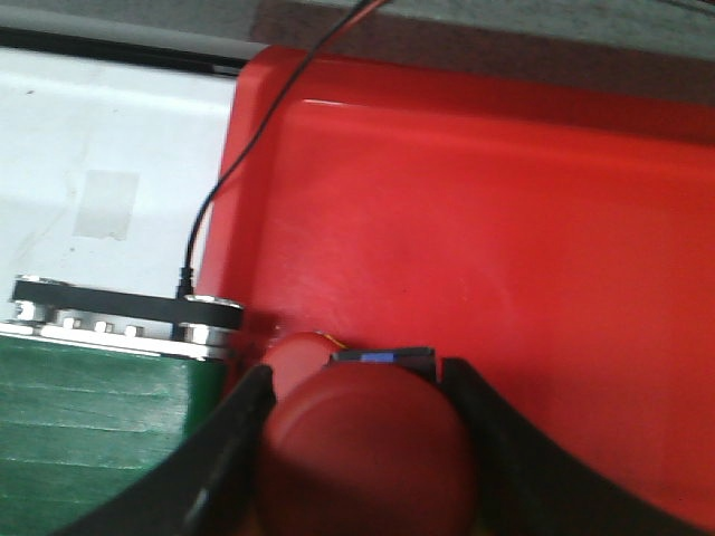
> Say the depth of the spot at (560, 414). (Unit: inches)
11.6in from the camera.
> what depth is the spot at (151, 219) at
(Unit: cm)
It's roughly 31.8cm from the lens.
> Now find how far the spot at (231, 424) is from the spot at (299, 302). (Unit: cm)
Close to 21.8cm.
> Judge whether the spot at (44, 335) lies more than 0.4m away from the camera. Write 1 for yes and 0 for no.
0
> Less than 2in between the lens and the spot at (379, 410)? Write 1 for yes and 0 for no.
0
